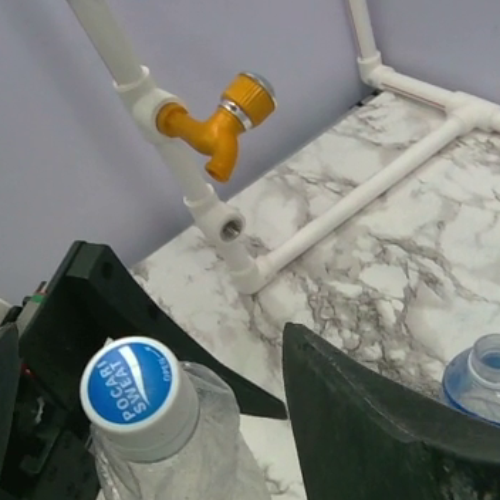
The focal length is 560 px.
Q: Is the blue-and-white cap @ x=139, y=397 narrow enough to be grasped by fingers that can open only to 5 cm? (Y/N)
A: Y
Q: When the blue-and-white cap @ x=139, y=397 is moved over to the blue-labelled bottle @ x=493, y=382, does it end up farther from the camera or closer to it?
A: farther
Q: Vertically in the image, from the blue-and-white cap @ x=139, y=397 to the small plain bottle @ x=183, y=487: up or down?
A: down
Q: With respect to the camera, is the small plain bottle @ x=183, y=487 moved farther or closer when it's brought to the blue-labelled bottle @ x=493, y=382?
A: farther
